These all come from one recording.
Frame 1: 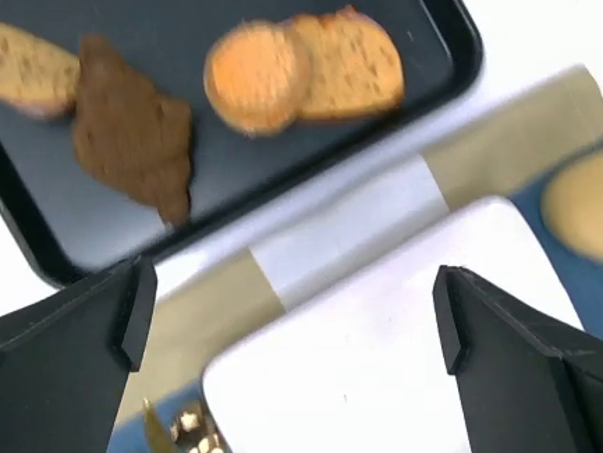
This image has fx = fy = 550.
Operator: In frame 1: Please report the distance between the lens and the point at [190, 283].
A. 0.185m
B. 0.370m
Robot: B. 0.370m
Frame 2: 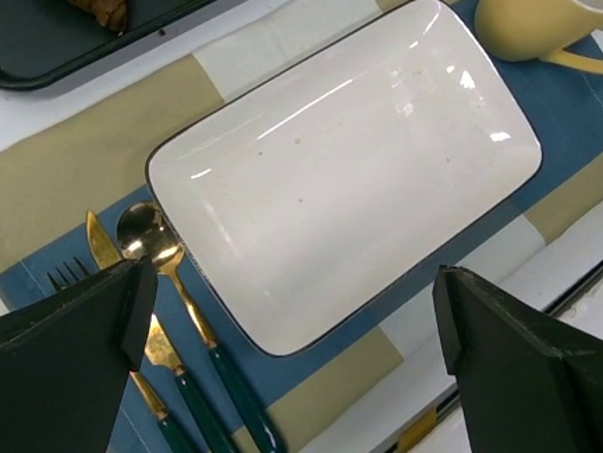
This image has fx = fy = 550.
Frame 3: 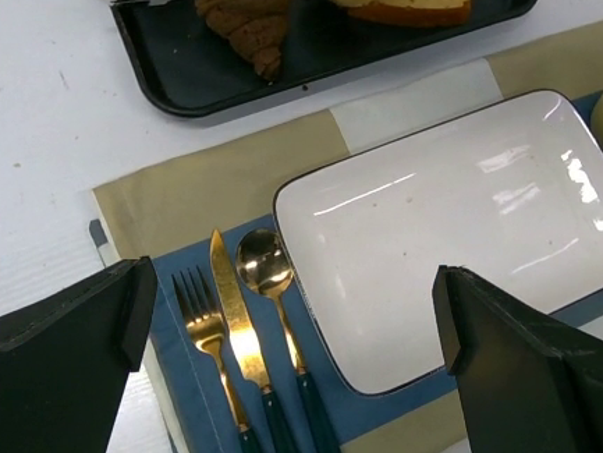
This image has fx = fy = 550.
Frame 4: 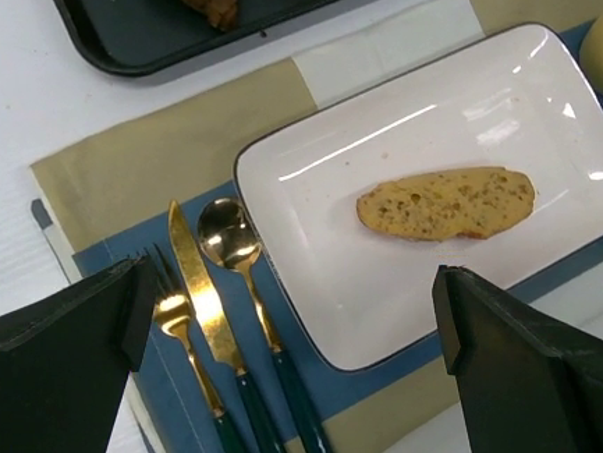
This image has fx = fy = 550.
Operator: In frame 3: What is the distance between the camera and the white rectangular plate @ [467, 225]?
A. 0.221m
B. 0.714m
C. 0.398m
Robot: C. 0.398m
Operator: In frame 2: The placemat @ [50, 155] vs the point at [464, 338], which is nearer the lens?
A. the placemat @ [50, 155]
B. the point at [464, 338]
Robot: B. the point at [464, 338]
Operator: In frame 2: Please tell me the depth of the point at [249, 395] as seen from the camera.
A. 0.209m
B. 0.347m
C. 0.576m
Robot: B. 0.347m
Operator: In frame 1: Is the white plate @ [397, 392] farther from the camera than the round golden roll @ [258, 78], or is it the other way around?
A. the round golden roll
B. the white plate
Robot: B. the white plate
